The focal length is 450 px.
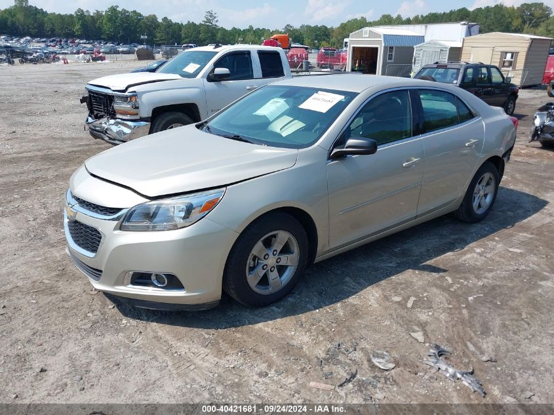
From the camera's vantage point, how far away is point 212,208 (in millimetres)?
3020

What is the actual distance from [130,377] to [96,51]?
237 feet

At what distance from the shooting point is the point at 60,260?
425 cm

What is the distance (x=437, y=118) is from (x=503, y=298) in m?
1.88

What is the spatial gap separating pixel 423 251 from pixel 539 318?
1309 millimetres

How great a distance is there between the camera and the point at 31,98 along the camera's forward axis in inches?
651

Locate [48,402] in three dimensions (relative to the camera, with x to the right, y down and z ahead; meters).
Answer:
(-1.32, 1.13, 2.58)

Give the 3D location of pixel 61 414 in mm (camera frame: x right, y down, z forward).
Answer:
(-1207, 1156, 2504)

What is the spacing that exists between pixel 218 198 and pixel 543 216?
460cm

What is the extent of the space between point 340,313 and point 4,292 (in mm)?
2759

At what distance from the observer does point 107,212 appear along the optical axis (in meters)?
3.09

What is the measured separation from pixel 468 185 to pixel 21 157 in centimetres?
743

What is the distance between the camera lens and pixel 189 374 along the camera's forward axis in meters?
2.82

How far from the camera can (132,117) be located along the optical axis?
23.7 feet

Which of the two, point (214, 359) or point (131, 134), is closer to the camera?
point (214, 359)

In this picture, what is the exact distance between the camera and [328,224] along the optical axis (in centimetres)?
365

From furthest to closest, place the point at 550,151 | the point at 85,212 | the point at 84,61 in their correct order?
the point at 84,61 → the point at 550,151 → the point at 85,212

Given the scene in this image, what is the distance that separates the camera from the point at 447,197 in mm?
4750

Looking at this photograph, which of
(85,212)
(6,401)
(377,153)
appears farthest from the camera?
(377,153)

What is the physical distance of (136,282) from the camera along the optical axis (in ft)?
10.2

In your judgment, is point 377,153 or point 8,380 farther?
point 377,153

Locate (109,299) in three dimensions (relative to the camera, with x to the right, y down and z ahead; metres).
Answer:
(-1.35, 0.75, 3.61)
